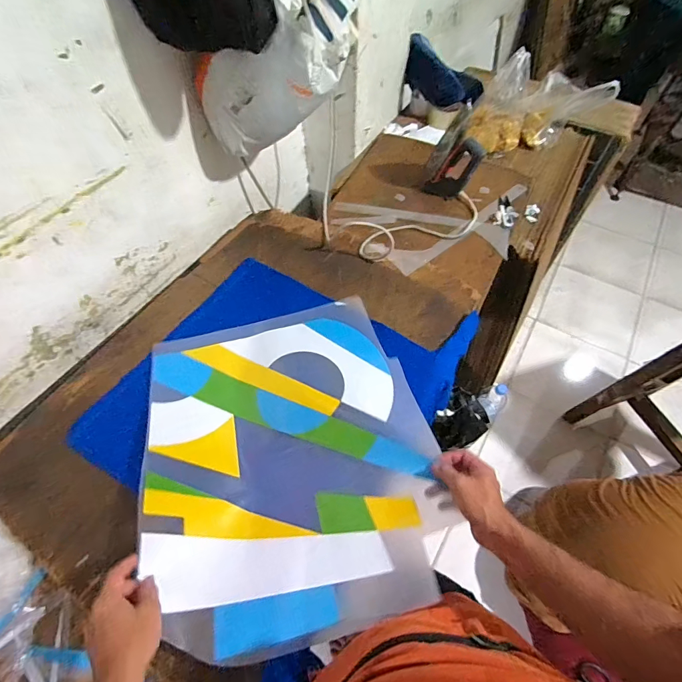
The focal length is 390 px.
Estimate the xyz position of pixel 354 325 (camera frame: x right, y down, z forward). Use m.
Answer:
(0.026, -0.032, 0.778)

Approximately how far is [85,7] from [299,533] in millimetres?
830

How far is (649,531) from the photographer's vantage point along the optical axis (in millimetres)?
901

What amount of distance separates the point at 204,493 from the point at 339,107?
0.955 meters

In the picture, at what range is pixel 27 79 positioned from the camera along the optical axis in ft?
1.795

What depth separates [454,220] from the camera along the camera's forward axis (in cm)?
98.1

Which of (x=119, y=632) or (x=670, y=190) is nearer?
(x=119, y=632)

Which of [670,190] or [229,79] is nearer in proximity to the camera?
[229,79]

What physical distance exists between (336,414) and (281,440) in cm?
10.5

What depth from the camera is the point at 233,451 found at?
0.653 meters

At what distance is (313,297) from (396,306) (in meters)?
0.181

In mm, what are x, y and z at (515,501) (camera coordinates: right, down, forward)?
(608, 561, 1347)

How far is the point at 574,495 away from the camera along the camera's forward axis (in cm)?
114.6

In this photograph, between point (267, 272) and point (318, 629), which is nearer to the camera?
point (318, 629)

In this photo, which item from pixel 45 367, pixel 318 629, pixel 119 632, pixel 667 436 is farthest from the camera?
pixel 667 436

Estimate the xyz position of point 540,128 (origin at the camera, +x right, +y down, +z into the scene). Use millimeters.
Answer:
(594, -631, 1147)

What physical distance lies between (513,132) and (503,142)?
0.034 m

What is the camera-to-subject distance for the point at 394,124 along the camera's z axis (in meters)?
1.208

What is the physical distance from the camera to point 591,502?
1067 millimetres

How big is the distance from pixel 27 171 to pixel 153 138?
0.234m

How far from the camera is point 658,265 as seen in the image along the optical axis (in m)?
2.062

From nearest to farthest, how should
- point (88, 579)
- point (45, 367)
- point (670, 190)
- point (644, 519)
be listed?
point (88, 579) → point (45, 367) → point (644, 519) → point (670, 190)

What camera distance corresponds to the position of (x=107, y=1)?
585 mm
